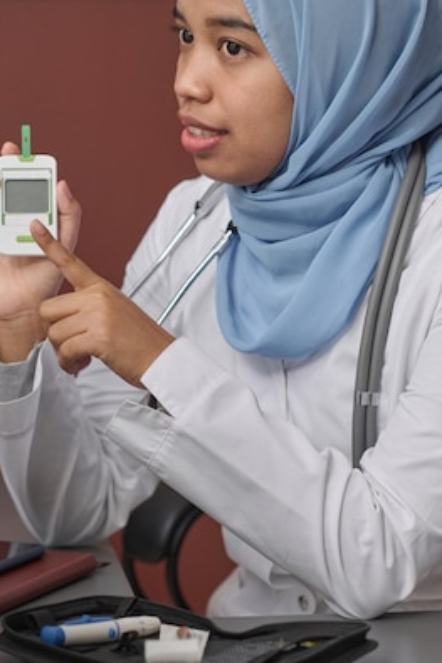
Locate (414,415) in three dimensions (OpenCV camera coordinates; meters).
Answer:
(0.18, 0.08, 1.25)

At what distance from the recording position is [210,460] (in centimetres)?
115

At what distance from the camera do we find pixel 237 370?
154 centimetres

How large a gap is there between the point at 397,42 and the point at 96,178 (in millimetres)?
1288

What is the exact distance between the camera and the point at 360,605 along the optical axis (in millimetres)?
1169

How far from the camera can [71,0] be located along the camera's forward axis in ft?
8.62

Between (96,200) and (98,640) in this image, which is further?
(96,200)

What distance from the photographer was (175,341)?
1185 millimetres

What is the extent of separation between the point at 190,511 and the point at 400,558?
687 millimetres

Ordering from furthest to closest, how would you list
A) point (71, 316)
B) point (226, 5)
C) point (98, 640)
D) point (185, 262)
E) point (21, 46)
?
point (21, 46) → point (185, 262) → point (226, 5) → point (71, 316) → point (98, 640)

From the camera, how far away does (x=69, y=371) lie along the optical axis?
1.30m

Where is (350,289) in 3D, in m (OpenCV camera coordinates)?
(0.14, -0.04, 1.41)

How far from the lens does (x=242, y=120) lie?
56.5 inches

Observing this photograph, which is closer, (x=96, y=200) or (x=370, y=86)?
(x=370, y=86)

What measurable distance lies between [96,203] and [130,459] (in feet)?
3.85

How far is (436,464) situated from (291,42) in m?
0.50

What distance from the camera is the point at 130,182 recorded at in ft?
8.83

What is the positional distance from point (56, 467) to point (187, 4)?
53 centimetres

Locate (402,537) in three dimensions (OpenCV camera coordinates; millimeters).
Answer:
(163, 186, 1201)

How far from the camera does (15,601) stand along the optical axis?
1156 millimetres

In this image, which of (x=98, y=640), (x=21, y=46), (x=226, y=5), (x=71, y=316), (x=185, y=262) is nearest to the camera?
(x=98, y=640)

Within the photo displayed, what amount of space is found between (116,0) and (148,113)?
232 millimetres

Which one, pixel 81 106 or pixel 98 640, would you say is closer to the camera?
pixel 98 640
